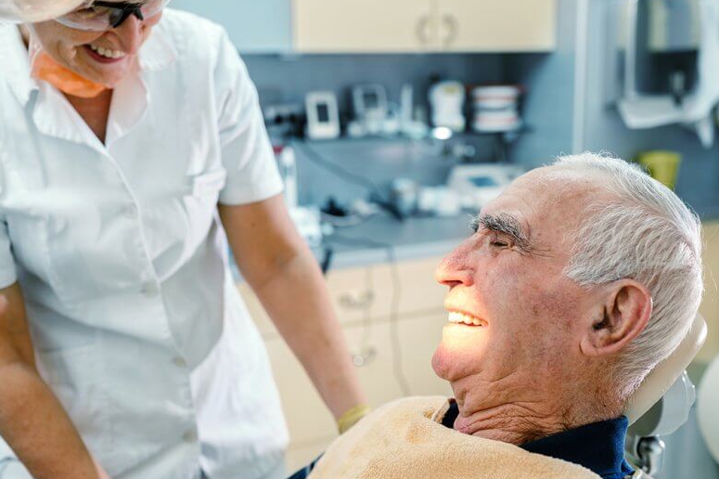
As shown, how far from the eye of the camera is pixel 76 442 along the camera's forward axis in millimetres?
1183

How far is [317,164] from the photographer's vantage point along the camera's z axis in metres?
3.27

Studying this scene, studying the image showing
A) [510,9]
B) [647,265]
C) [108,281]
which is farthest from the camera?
[510,9]

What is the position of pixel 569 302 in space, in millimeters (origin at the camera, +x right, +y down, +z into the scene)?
(275, 82, 1065)

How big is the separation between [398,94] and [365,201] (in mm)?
476

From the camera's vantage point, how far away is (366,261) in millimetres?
2707

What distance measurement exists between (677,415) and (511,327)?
11.3 inches

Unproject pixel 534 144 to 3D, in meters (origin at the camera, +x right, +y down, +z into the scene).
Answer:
(0.74, -0.40, 3.42)

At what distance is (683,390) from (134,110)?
3.05ft

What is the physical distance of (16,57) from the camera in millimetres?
1222

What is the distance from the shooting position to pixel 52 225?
123 cm

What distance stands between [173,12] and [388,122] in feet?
6.11

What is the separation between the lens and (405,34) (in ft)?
9.68

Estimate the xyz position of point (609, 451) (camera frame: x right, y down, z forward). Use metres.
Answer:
(0.32, 0.27, 1.05)

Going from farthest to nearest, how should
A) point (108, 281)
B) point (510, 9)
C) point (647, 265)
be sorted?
1. point (510, 9)
2. point (108, 281)
3. point (647, 265)

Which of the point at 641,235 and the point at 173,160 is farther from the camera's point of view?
the point at 173,160

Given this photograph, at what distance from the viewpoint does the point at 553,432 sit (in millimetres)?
1096

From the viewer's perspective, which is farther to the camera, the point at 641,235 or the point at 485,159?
the point at 485,159

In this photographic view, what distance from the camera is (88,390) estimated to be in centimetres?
133

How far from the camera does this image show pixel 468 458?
107 cm

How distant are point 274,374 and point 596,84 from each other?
1.70 m

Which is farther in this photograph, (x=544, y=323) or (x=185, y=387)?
(x=185, y=387)

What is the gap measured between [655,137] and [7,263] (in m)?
2.91
